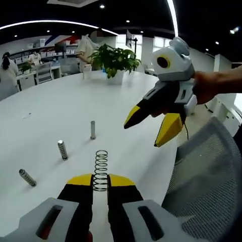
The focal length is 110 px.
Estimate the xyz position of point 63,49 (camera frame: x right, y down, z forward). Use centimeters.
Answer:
(-196.5, -271.2, 284.1)

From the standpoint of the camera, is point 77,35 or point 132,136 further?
point 77,35

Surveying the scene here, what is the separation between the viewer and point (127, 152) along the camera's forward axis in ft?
0.92

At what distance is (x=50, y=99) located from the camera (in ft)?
1.64

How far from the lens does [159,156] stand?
280 millimetres

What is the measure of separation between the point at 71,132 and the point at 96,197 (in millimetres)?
219

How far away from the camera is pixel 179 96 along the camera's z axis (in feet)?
0.48

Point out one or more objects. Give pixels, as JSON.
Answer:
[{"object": "spring", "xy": [101, 164]}]

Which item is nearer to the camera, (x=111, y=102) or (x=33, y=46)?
(x=111, y=102)

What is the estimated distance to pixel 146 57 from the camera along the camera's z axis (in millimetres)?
4643

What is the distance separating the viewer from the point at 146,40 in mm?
4307

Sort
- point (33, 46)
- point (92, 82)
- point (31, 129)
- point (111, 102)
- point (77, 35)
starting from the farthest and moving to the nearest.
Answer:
point (77, 35) > point (33, 46) > point (92, 82) > point (111, 102) > point (31, 129)

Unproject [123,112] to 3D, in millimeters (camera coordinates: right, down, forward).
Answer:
(12, -38, 460)

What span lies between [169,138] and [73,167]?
0.687ft

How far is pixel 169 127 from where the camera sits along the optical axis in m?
0.12

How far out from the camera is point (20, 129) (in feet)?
0.88

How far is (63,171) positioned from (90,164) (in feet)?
0.21

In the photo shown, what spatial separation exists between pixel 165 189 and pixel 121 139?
7.54 inches
